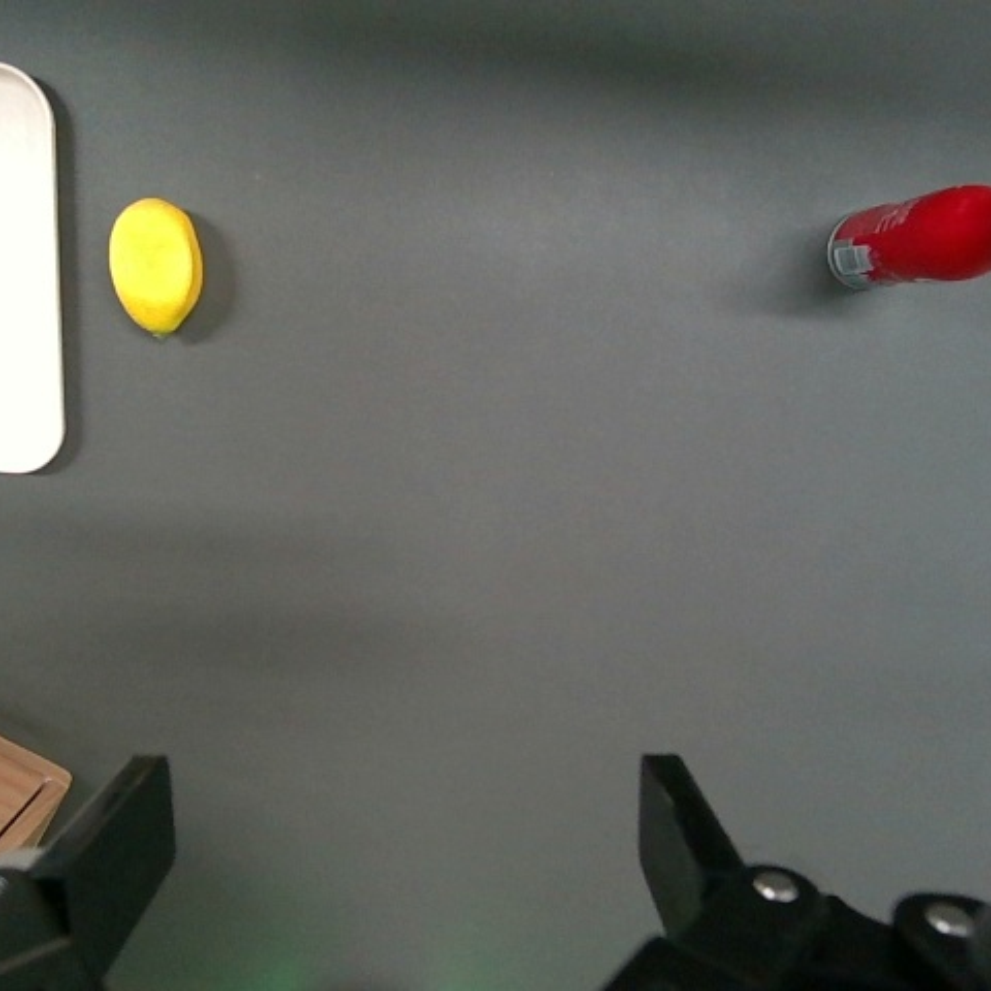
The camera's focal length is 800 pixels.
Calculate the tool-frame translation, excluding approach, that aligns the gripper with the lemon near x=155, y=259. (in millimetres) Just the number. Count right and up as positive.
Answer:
[-180, 159]
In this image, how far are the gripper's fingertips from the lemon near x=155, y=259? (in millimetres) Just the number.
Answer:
447
